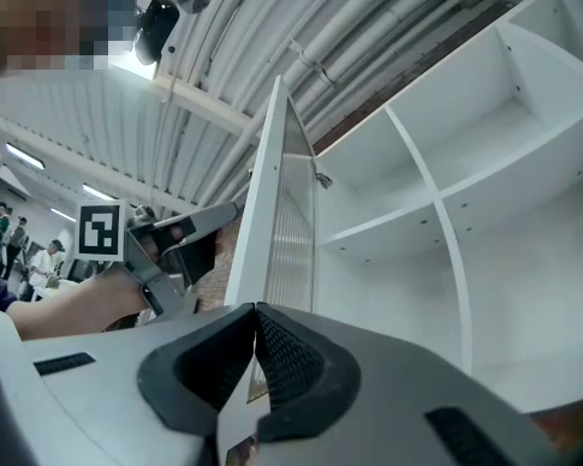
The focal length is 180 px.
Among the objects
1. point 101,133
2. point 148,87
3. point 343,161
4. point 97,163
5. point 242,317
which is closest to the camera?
point 242,317

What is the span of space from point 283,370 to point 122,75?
176.8 cm

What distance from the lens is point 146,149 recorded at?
64.94 inches

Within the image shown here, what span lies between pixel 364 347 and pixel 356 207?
674 millimetres

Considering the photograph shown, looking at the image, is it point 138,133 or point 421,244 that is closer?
point 421,244

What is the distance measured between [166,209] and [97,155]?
5.180 feet

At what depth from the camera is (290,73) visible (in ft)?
2.54

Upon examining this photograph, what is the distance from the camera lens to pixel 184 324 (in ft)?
0.25

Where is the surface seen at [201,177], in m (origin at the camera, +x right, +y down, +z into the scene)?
(-1.196, -0.741, 2.143)

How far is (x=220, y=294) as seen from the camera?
1.66 metres

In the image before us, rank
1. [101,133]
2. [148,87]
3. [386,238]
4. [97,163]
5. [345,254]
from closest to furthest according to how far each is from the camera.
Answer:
[386,238] < [345,254] < [148,87] < [101,133] < [97,163]

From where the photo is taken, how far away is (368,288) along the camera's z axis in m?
0.56

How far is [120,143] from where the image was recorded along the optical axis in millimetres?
1507

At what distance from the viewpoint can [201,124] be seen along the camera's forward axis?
142.5 cm

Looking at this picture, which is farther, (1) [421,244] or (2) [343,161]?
(2) [343,161]

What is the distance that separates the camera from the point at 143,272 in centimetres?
14.0

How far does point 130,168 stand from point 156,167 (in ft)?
1.82

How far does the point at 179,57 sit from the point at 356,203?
5.113ft

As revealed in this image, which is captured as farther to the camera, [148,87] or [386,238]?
[148,87]

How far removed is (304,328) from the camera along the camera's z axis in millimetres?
84

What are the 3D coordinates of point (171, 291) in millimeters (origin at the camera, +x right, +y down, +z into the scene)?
(-125, 66, 165)

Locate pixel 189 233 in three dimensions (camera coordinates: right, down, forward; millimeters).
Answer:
(-109, 3, 175)

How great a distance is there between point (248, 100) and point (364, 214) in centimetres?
132.2
